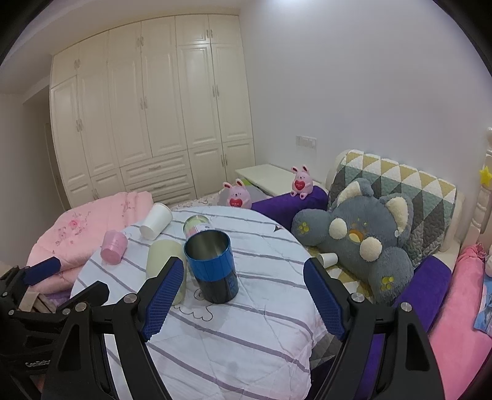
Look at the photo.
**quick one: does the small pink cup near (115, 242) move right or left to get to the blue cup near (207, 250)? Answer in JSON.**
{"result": "right"}

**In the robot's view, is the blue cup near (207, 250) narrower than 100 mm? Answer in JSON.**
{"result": true}

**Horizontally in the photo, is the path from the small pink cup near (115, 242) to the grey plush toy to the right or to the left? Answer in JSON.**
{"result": "right"}

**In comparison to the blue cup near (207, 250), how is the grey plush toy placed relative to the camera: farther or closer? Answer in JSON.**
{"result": "farther"}

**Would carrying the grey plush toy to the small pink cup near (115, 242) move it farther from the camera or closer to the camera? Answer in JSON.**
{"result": "closer"}

